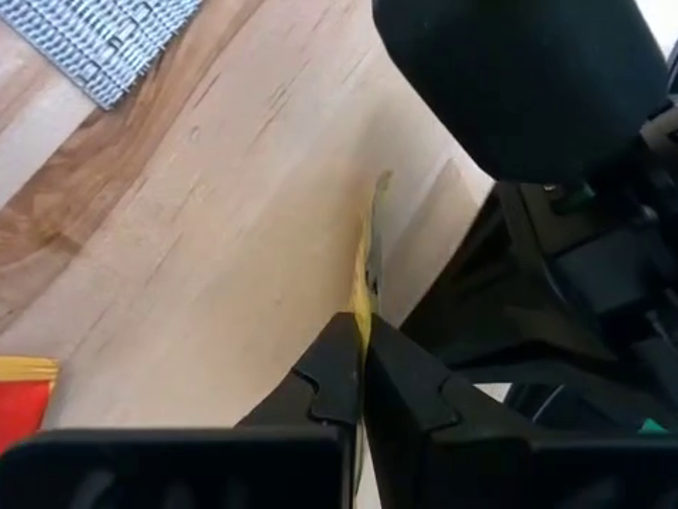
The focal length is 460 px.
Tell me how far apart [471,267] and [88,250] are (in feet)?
0.329

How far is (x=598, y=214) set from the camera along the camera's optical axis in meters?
0.103

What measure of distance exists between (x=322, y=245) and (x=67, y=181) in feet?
0.196

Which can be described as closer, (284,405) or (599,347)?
(284,405)

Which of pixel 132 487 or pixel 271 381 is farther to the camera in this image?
pixel 271 381

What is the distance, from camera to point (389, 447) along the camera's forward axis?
0.254ft

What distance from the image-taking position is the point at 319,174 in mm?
113

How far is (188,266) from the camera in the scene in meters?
0.095

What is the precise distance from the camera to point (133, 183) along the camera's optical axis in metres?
0.085

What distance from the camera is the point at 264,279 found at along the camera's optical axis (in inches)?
4.27

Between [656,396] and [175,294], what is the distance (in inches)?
4.12

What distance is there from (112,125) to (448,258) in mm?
107

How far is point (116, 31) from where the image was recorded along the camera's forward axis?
78mm

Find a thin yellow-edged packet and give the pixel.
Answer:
(363,276)

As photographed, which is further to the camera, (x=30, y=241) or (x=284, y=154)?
(x=284, y=154)

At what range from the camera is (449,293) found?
136 millimetres

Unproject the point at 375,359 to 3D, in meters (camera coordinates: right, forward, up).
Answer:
(0.006, 0.084, -0.019)

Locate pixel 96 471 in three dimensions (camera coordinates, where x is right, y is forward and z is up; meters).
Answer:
(-0.018, 0.033, -0.016)
